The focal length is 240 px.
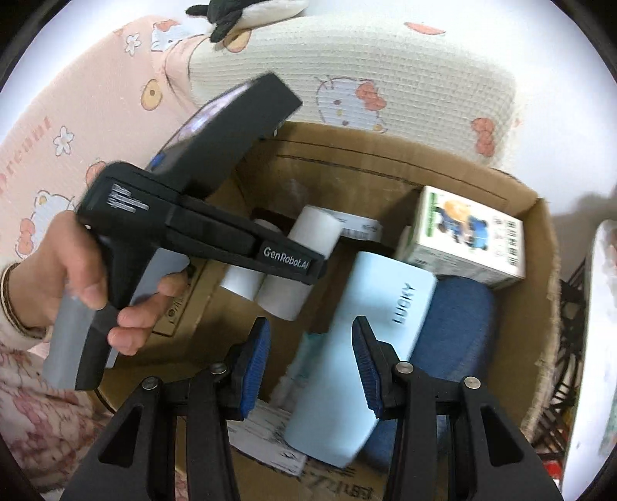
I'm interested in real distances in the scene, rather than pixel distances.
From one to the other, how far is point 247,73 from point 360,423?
47.0 centimetres

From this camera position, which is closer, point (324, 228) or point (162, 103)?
point (324, 228)

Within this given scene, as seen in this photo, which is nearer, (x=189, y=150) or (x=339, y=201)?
(x=189, y=150)

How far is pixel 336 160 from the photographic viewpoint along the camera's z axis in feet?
0.57

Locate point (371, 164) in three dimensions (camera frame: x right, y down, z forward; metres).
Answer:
(0.045, -0.072, 0.164)

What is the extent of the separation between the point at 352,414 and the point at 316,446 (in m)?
0.04

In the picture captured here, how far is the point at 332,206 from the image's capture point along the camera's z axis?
0.23 metres

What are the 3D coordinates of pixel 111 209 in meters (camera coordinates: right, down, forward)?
(-0.071, -0.018, 0.060)

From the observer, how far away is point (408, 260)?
0.502 ft

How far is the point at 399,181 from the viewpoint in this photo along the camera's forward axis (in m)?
0.16

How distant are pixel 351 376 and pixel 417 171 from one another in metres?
0.15

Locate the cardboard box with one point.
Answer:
(540, 239)

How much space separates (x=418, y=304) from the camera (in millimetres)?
138

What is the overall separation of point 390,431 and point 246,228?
15.3 cm

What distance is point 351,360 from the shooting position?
13.8 cm

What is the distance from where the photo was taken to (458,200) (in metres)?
0.14

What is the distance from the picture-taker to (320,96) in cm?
29.5

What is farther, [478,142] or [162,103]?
[162,103]
